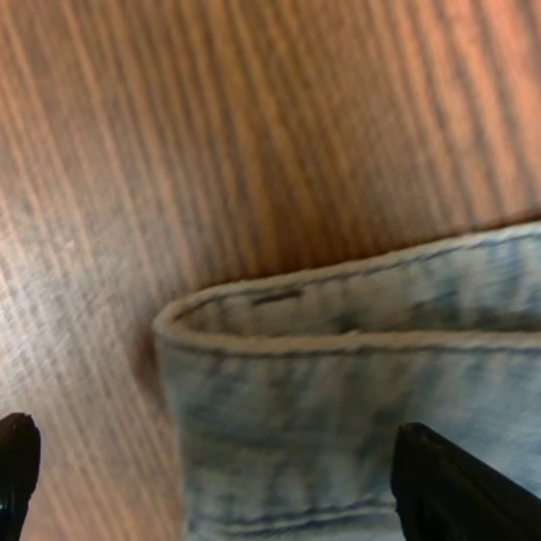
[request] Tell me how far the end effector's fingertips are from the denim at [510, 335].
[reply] 7.1 centimeters.
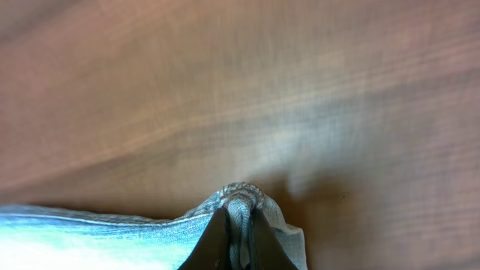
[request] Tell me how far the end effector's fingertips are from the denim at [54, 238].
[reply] 17.3 centimeters.
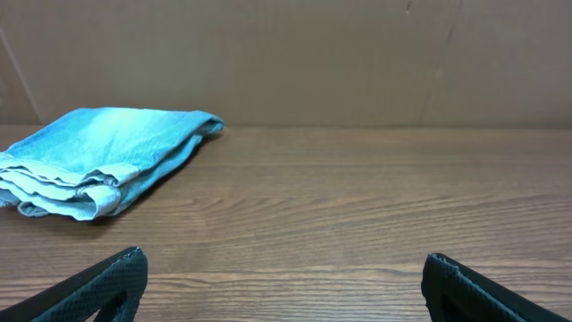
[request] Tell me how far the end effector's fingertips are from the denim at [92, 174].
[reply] 32.3 centimeters.
